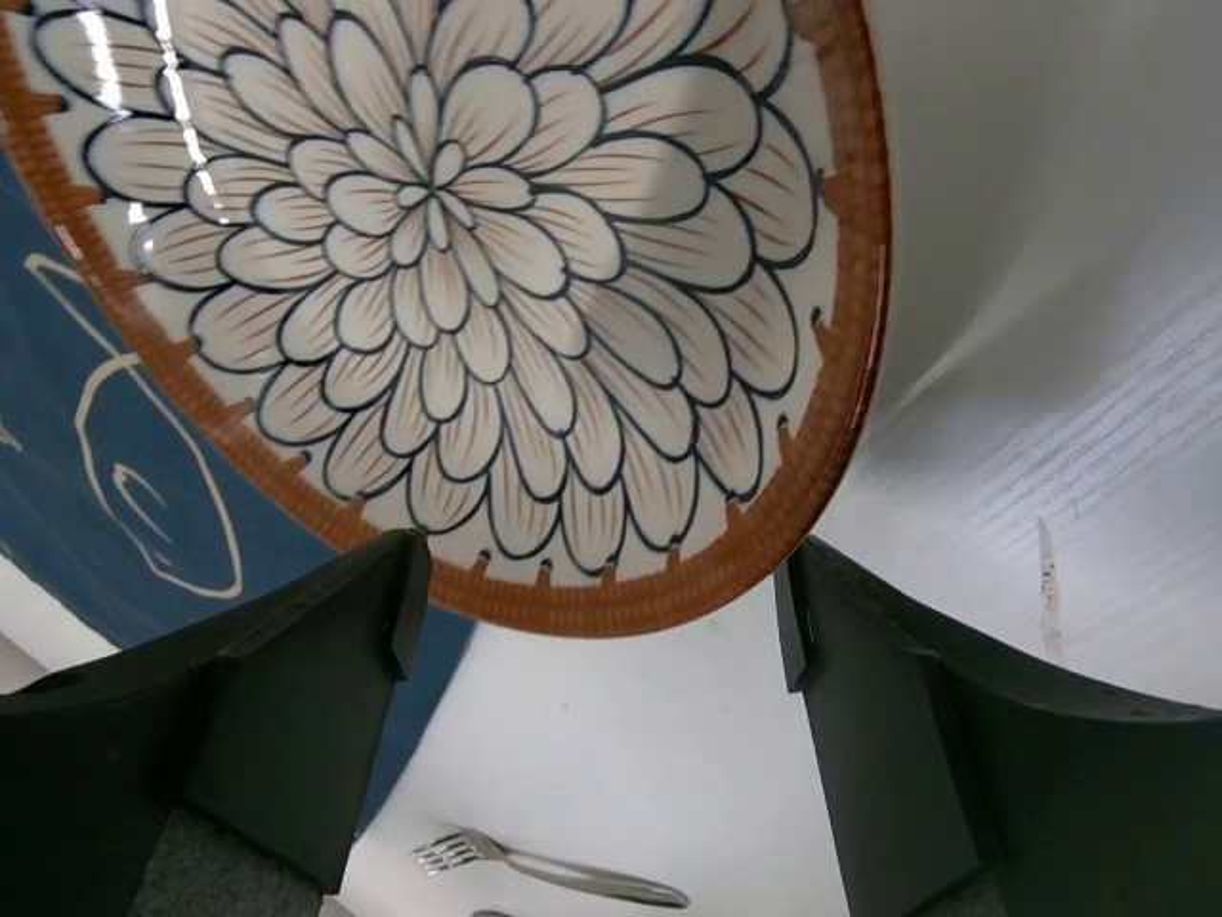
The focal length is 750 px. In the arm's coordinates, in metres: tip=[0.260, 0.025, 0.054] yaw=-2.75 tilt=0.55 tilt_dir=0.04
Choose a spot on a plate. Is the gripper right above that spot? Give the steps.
Plate: at (516, 277)
Going straight down, the gripper lands at: (652, 485)
Gap right in the image ≈ -0.041 m
Gap up in the image ≈ 0.035 m
Image right, in the arm's axes = (cos(yaw), sin(yaw)) = (cos(-2.75), sin(-2.75)) = (-0.924, -0.382)
Image up, in the arm's axes = (-sin(yaw), cos(yaw)) = (0.382, -0.924)
Move = gap right * image right + gap up * image up = -0.041 * (-0.924, -0.382) + 0.035 * (0.382, -0.924) = (0.051, -0.017) m
Goal = tip + move = (0.260, 0.025) + (0.051, -0.017) = (0.311, 0.008) m
Distance to move = sqrt(0.051^2 + (-0.017)^2) = 0.054 m
Lined up (within 0.02 m)? 0.054 >= 0.02, so no
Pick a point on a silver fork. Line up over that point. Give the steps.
Silver fork: at (468, 845)
Going straight down, the gripper lands at: (652, 485)
Gap right in the image ≈ -0.123 m
Gap up in the image ≈ -0.354 m
Image right, in the arm's axes = (cos(yaw), sin(yaw)) = (cos(-2.75), sin(-2.75)) = (-0.924, -0.382)
Image up, in the arm's axes = (-sin(yaw), cos(yaw)) = (0.382, -0.924)
Move = gap right * image right + gap up * image up = -0.123 * (-0.924, -0.382) + (-0.354) * (0.382, -0.924) = (-0.022, 0.374) m
Goal = tip + move = (0.260, 0.025) + (-0.022, 0.374) = (0.238, 0.399) m
Distance to move = sqrt((-0.022)^2 + 0.374^2) = 0.375 m
Already lined up (within 0.02 m)? 0.375 >= 0.02, so no
